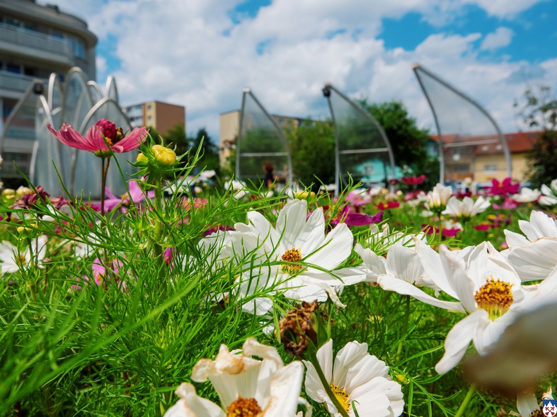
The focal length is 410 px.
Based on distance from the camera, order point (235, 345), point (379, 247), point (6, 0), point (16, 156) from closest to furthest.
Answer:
point (235, 345)
point (379, 247)
point (16, 156)
point (6, 0)

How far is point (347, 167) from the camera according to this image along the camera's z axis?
30.1ft

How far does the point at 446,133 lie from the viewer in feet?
24.8

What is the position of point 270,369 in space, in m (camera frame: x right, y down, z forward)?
(0.00, 0.10, 0.25)

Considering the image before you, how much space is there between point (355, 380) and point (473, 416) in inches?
9.7

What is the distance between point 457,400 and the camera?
62cm

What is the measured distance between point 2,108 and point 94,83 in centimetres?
1480

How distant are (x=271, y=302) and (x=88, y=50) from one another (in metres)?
26.8

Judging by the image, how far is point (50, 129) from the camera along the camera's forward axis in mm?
484

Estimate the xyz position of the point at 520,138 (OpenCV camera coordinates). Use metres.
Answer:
(19.75, -5.75, 33.23)

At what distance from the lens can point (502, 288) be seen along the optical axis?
1.04ft

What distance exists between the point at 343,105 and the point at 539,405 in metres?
8.78

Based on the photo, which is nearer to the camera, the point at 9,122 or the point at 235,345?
the point at 235,345

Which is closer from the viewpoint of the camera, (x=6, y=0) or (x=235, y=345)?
(x=235, y=345)

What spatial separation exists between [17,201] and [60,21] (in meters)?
24.8

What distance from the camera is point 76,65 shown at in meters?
20.8

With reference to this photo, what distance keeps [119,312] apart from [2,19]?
25060 mm

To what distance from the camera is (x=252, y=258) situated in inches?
14.9

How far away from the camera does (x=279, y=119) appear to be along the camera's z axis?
3462 cm

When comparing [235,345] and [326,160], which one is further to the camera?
[326,160]

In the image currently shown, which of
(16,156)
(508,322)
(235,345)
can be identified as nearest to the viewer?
(508,322)

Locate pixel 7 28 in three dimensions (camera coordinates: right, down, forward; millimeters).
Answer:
(-12240, -8137, 18299)

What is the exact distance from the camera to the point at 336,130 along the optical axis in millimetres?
8925
